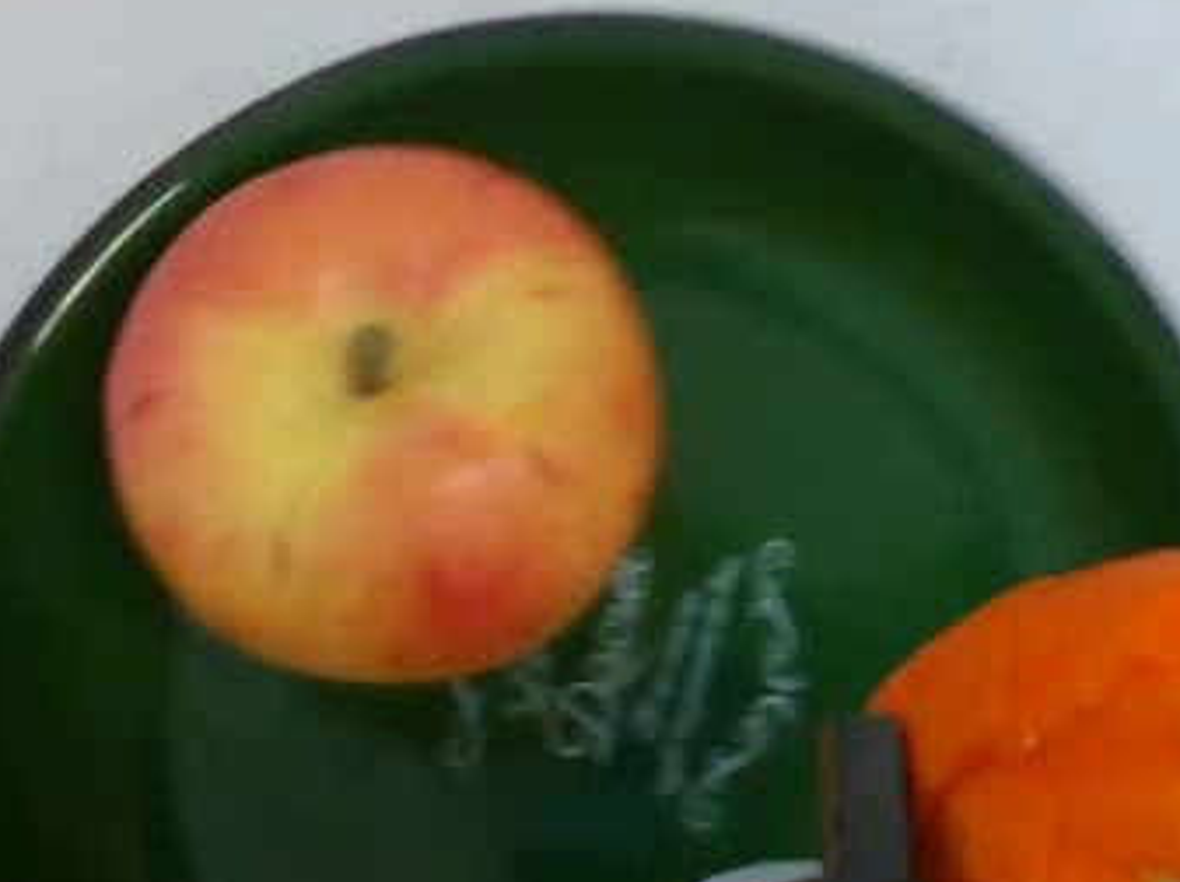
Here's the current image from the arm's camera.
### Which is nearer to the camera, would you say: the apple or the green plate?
apple

